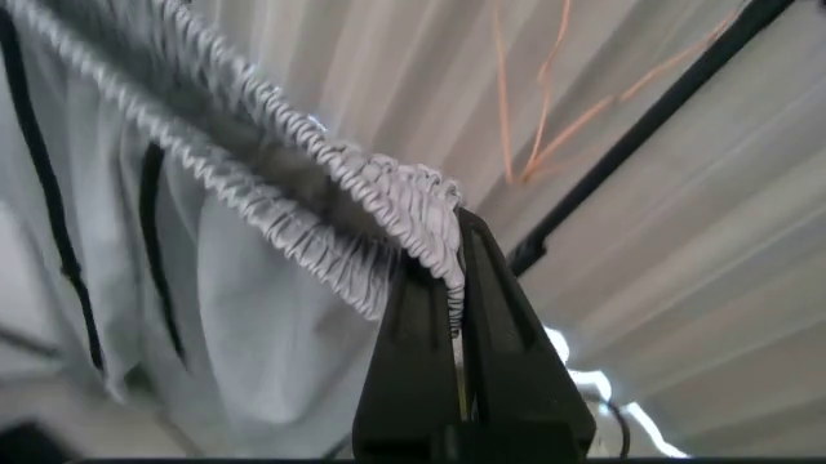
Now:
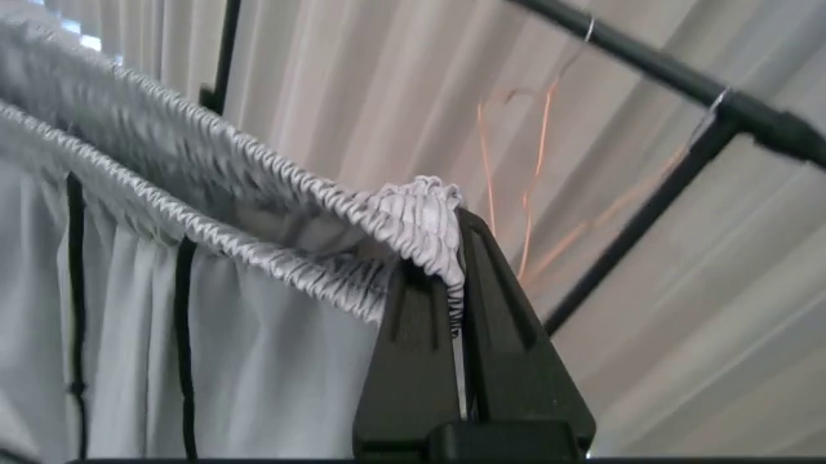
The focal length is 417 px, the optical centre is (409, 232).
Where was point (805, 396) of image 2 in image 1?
[785, 302]
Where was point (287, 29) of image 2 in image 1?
out of view
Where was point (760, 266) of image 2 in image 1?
[767, 174]
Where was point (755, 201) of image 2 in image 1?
[776, 104]
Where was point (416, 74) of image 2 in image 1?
out of view
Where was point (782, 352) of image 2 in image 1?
[772, 261]
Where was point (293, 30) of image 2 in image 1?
out of view
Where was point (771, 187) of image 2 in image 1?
[797, 88]
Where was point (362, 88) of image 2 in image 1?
out of view
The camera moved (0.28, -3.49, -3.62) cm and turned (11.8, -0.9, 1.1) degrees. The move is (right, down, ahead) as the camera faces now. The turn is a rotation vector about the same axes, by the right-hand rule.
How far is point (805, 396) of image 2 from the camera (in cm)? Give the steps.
In image 1: (785, 302)
Lens distortion: too large to triangulate
Estimated depth ≈ 96.1 cm
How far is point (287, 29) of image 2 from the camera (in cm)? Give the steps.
In image 1: out of view, so can't triangulate
Estimated depth ≈ 151.6 cm
